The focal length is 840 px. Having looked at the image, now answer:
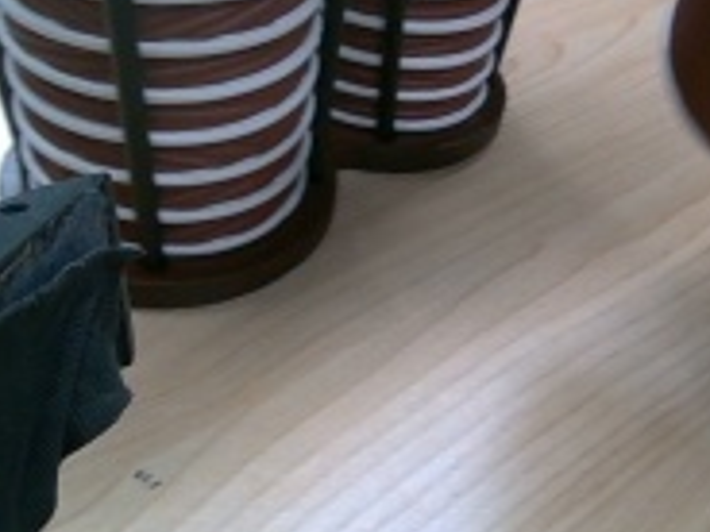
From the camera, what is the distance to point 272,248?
264 millimetres

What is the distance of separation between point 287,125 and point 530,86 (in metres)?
0.166

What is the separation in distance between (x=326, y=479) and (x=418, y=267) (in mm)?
84

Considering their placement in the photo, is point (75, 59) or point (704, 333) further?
point (704, 333)

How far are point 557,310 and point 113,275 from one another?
8.00 inches

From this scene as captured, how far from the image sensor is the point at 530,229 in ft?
0.979

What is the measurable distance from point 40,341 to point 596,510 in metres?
0.178

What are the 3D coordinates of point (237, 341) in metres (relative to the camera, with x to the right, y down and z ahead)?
(-0.033, 0.021, 0.251)

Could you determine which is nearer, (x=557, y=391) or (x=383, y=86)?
(x=557, y=391)

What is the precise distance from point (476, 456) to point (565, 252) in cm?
9.3

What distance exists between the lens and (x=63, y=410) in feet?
0.273

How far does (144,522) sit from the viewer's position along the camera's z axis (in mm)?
210

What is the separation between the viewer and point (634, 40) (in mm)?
416

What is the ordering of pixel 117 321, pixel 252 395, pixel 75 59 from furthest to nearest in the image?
pixel 252 395, pixel 75 59, pixel 117 321

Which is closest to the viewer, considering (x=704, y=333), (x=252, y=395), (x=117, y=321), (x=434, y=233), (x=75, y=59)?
(x=117, y=321)

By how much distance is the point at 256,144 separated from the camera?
0.238 m

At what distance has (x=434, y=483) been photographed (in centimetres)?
22.2

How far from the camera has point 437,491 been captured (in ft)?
0.725

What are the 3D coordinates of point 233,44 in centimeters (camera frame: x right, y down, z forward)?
(-3.0, -5.5, 20.8)

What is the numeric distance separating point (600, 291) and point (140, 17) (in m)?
0.170

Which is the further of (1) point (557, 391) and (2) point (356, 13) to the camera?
(2) point (356, 13)

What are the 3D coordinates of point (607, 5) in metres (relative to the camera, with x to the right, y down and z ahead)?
(0.140, -0.145, 0.444)

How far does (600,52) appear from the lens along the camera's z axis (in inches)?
15.85
